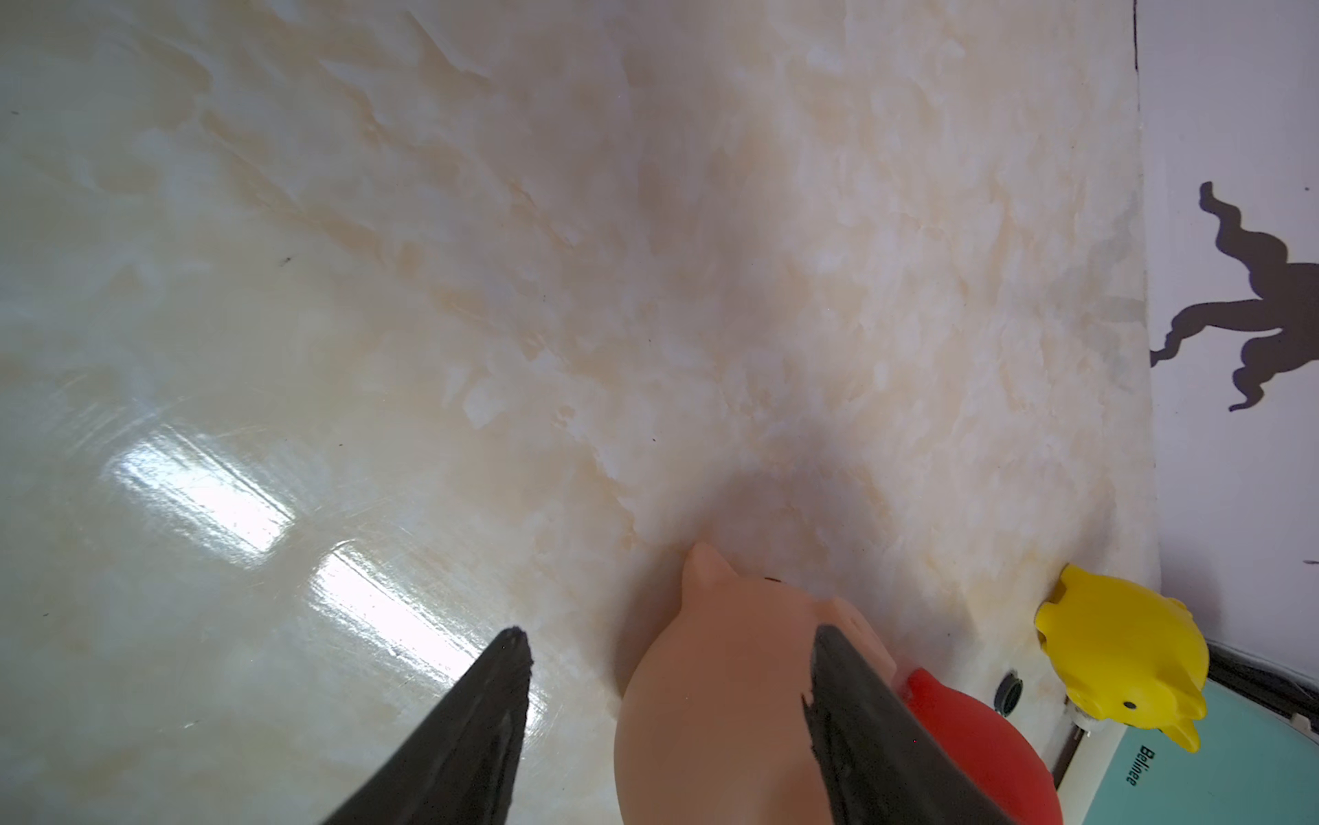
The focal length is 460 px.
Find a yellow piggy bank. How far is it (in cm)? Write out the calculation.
Location: (1124, 643)
Edge pixels: (1104, 718), (1150, 590)
Size in pixels = sqrt((1150 - 1104)^2 + (718 - 590)^2) = 136 px
Physical size ≈ 11.2 cm
Distance from the camera = focal length * physical size / size in pixels = 460 * 11.2 / 136 = 37.9 cm
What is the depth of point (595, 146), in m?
0.168
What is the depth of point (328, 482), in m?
0.149
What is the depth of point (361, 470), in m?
0.152
